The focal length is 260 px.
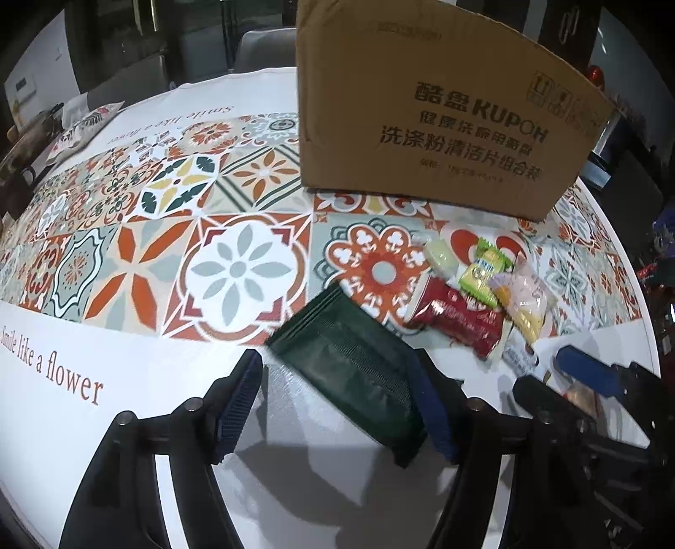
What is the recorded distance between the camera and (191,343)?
129 millimetres

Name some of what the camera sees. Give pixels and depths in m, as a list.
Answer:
- dark green packet [355,359]: 0.122 m

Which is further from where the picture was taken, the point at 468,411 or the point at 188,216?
the point at 188,216

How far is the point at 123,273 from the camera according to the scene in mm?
149

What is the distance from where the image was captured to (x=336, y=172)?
0.17m

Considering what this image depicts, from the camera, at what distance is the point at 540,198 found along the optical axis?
6.43 inches

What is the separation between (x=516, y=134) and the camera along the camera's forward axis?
119mm

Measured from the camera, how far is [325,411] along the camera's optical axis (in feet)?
0.38

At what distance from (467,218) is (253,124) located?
10.02 inches

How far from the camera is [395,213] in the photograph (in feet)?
0.60

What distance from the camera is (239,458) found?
10.2 cm

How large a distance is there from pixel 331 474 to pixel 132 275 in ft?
0.60

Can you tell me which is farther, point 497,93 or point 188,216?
point 188,216

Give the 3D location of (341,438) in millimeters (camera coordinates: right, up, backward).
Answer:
(3, -73, -111)

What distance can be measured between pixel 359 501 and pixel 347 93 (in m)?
0.21

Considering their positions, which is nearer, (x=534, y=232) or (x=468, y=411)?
(x=468, y=411)

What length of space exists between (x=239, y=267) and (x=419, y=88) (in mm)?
153

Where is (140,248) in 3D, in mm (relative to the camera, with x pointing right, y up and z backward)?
(-152, 31, -161)
